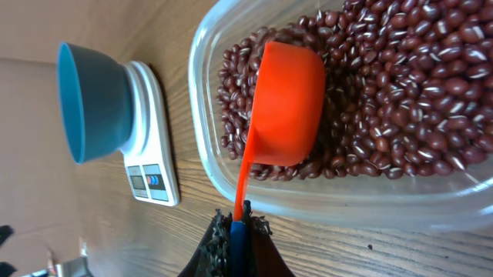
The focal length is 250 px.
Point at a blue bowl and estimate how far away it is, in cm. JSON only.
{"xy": [91, 76], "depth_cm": 29.2}
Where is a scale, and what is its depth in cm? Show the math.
Pixel: (146, 149)
Opposite edges: (130, 62), (154, 202)
Apparent size = √((154 - 130)² + (202 - 62)²) = 142 px
Actual size ≈ 21.1 cm
Distance = focal length × actual size / apparent size = 250 × 21.1 / 142 = 37.1 cm
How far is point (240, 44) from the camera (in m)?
0.156
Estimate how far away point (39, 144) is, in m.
0.927
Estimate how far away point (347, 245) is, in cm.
17.5
